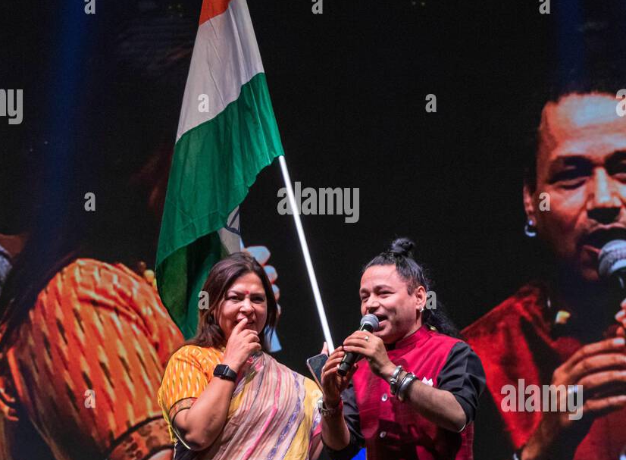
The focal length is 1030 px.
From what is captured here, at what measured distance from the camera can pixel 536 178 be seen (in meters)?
4.85

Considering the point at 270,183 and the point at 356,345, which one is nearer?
the point at 356,345

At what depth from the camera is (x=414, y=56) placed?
4.97 m

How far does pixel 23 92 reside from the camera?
5130 mm

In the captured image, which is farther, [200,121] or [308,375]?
[308,375]

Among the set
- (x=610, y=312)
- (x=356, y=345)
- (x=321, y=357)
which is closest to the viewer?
(x=356, y=345)

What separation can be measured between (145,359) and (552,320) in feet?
6.31

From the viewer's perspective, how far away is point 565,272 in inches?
189

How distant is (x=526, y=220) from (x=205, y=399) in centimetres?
264

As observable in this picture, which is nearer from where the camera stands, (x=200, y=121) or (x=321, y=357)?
(x=321, y=357)

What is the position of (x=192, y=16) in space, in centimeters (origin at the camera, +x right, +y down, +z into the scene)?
(-59, -104, 506)

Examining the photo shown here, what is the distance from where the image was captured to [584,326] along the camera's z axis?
474cm

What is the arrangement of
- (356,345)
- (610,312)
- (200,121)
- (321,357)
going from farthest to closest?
(610,312) > (200,121) > (321,357) > (356,345)

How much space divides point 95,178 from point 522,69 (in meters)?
2.12

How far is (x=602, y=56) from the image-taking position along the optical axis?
15.9 ft

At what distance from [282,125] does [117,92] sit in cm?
83

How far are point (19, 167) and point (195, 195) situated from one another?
1718mm

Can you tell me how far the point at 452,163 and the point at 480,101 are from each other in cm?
33

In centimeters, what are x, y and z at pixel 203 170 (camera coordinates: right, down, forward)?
(-40, -22, 380)

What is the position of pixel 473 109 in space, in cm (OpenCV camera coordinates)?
(76, -57, 490)

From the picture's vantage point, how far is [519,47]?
16.1 feet

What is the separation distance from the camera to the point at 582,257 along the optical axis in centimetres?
480

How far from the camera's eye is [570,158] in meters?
4.84
